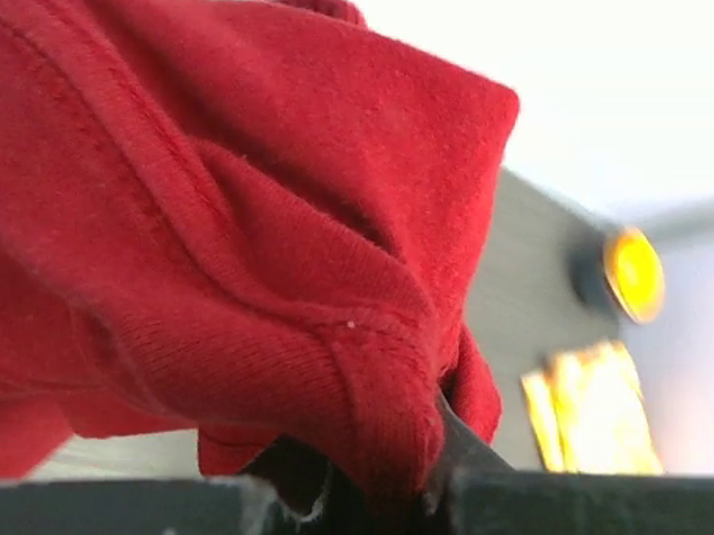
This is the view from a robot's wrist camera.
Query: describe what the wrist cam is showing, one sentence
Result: A gripper is holding a bunched-up red cloth over a grey surface, with a blurry dark round object with a yellow-orange face and a yellow and white item off to the right.
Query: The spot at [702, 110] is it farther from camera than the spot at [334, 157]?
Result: Yes.
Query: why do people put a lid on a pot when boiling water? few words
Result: To heat it faster
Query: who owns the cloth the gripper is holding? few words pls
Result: Can't tell from the photo
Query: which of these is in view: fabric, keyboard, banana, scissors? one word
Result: Fabric
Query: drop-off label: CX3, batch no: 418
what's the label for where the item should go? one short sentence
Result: The drop-off label is CX3.
